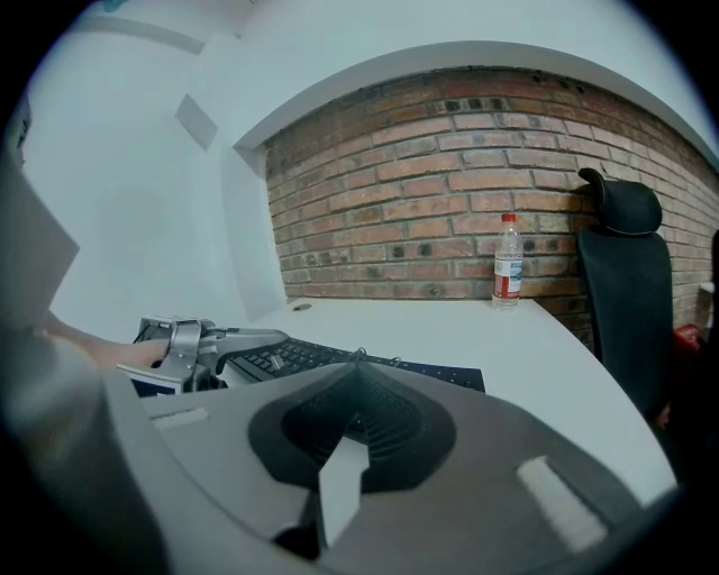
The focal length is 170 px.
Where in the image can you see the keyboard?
[454,374]

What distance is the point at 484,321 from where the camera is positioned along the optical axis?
1.100ft

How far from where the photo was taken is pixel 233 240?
562 millimetres

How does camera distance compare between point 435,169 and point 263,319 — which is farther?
point 263,319

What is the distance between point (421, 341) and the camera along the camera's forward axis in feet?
1.036

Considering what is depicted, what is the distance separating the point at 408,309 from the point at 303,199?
1.806ft

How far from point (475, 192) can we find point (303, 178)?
0.590 metres

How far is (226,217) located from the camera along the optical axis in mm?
531

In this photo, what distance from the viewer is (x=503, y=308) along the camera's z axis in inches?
13.70

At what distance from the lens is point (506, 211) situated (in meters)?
0.357

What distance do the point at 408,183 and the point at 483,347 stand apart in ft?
1.506

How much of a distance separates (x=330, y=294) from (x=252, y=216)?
18.75 inches

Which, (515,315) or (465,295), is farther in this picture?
(465,295)

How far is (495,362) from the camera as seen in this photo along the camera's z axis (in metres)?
0.215

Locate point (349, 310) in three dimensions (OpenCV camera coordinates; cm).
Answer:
(-3.2, 8.1, 52.9)

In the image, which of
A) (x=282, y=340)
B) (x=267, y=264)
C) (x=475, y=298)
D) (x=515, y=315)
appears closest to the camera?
(x=282, y=340)

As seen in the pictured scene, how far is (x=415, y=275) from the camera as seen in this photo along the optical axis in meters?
0.509

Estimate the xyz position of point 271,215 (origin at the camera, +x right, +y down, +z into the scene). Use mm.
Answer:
(-402, -317, 689)
